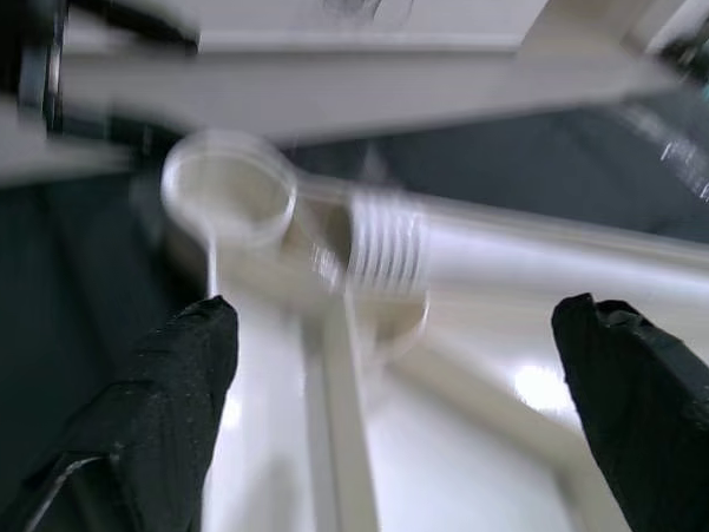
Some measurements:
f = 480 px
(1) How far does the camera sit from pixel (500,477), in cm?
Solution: 19.5 cm
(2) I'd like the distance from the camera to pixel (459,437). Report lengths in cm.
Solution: 19.9 cm
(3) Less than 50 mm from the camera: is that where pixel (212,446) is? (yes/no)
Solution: no
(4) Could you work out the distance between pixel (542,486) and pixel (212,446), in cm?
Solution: 16.1 cm
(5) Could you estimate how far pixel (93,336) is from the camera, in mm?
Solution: 182 mm
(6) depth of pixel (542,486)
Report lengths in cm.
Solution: 19.9 cm
